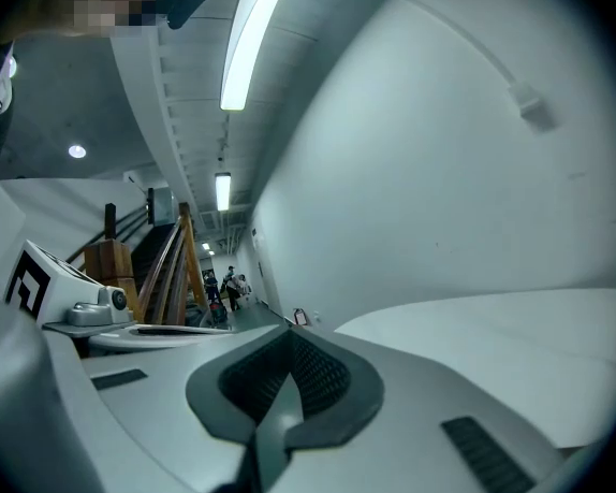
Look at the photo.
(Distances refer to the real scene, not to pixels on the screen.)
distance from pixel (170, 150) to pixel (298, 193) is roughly 1.36 m
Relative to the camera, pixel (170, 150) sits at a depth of 1.12 m.
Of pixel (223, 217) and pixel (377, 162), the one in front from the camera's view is pixel (377, 162).
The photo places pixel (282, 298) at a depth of 2.42 m.
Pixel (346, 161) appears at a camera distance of 0.90 m.
